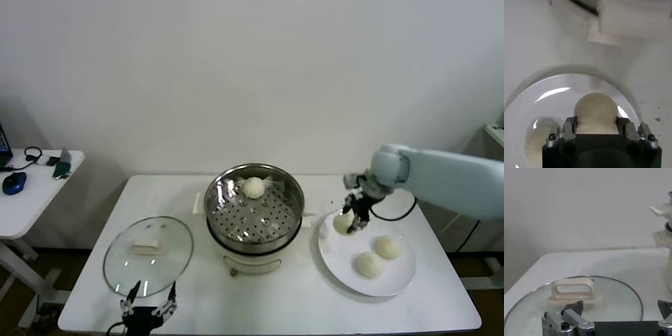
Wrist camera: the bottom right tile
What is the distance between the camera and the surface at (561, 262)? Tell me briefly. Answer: The depth is 661 mm.
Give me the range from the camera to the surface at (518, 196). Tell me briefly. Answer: Close to 701 mm.
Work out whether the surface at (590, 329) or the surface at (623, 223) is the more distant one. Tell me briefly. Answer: Probably the surface at (623, 223).
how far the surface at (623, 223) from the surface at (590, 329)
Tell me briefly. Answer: They're about 569 mm apart.
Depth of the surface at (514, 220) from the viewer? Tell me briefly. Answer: About 737 mm.
